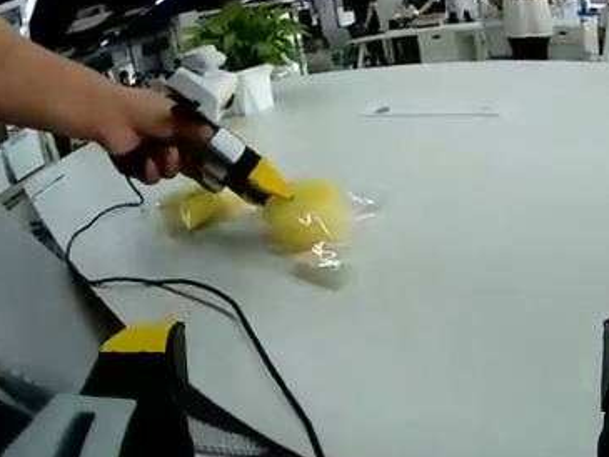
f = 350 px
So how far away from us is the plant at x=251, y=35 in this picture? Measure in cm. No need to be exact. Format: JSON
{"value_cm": 85}
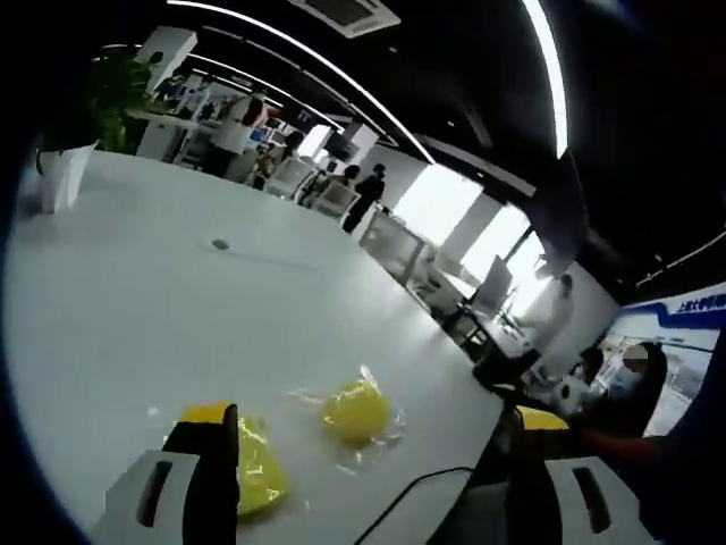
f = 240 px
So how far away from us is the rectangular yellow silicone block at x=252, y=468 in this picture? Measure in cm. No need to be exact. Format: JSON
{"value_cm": 13}
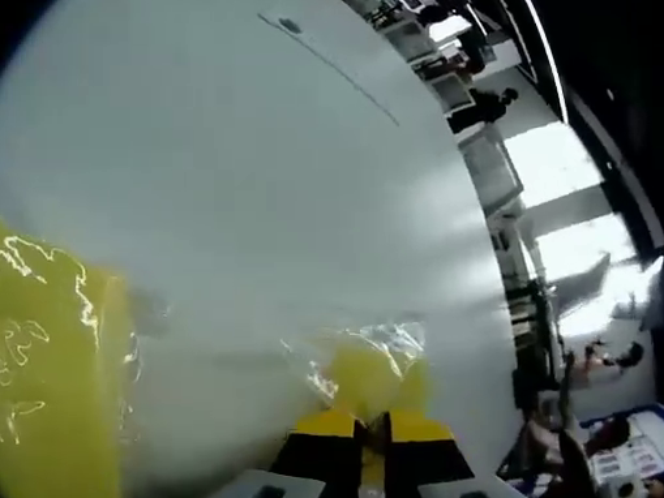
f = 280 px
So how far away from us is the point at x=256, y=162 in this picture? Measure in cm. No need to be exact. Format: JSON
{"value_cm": 17}
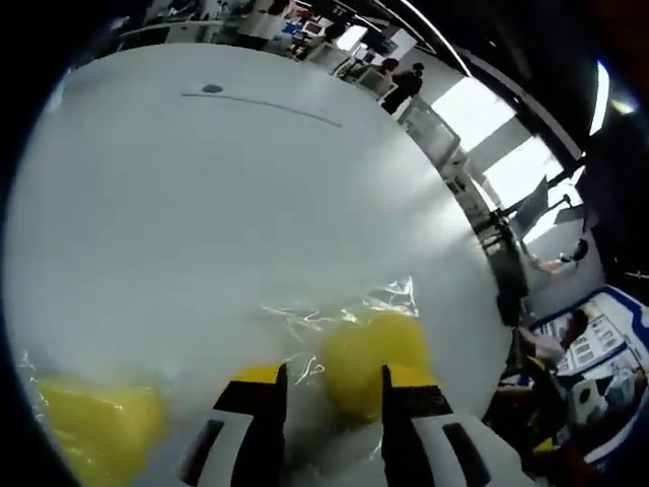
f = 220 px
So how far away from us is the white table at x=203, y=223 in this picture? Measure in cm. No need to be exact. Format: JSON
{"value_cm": 13}
